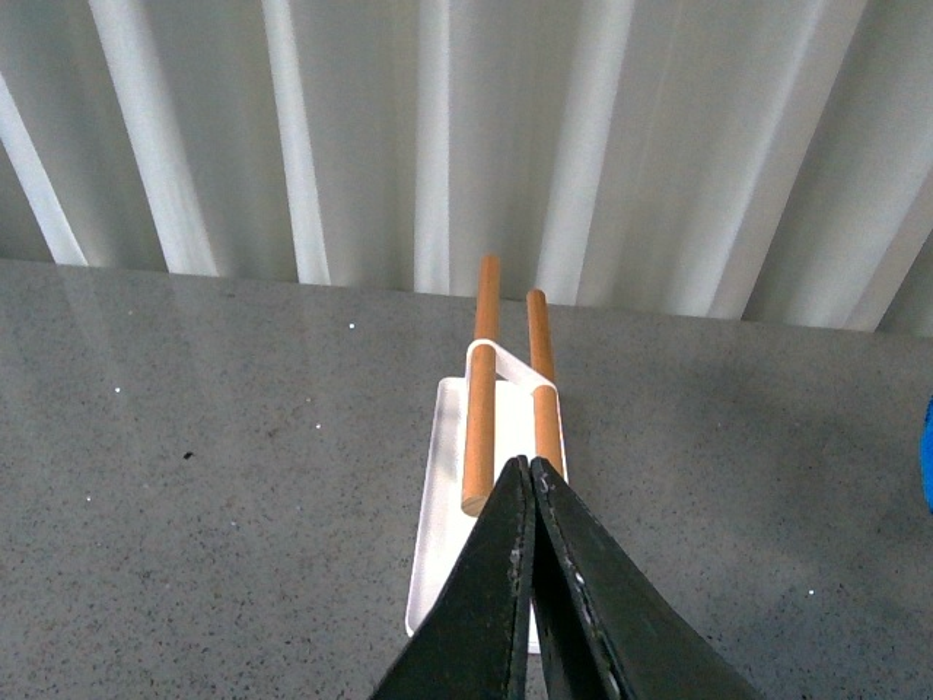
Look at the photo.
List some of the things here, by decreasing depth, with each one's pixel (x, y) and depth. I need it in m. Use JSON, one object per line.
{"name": "white plastic tray", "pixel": [443, 530], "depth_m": 0.404}
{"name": "orange wooden stick", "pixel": [545, 409], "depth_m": 0.348}
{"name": "orange wooden stick", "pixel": [478, 458], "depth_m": 0.268}

